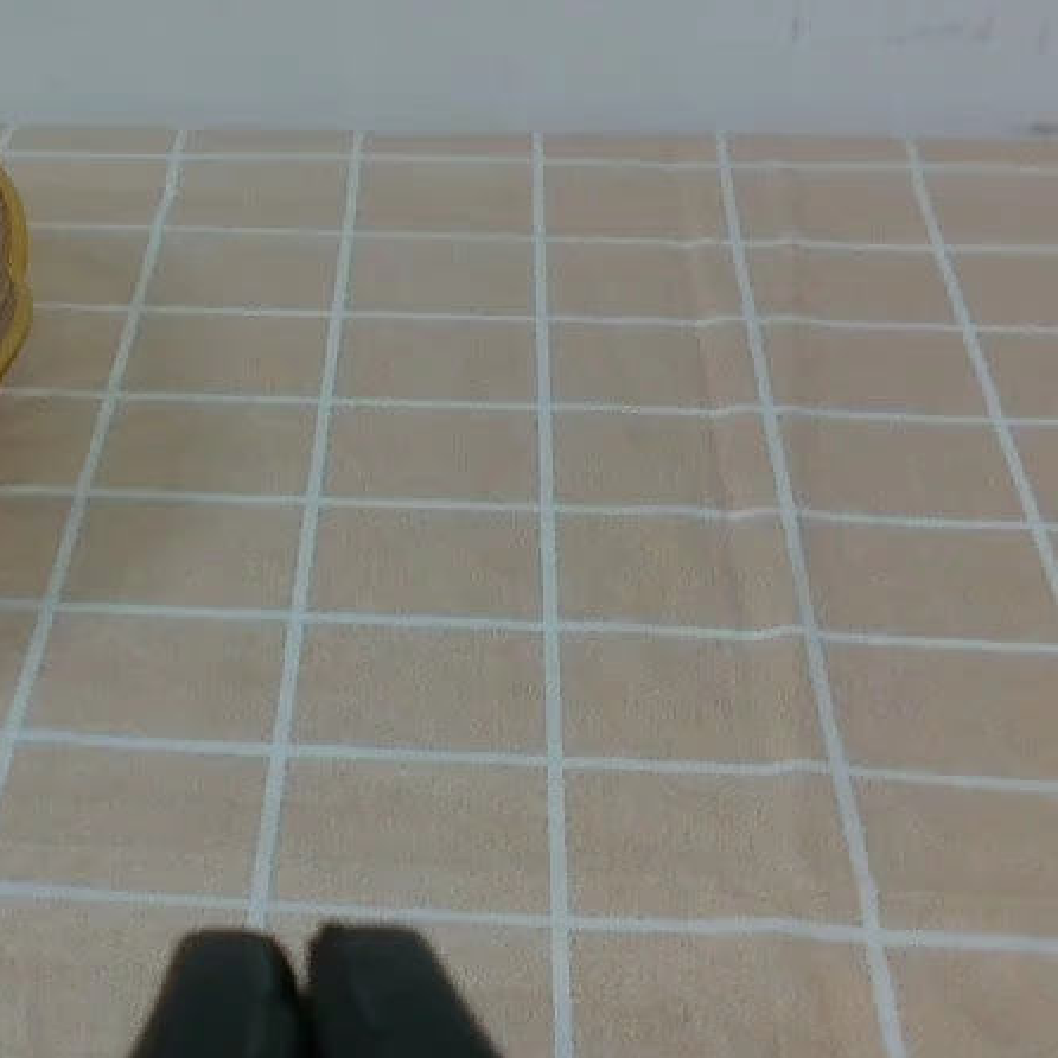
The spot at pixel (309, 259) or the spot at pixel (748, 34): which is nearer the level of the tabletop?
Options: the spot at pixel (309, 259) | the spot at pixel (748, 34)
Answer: the spot at pixel (309, 259)
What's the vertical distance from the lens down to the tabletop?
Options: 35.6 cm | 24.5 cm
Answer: 24.5 cm
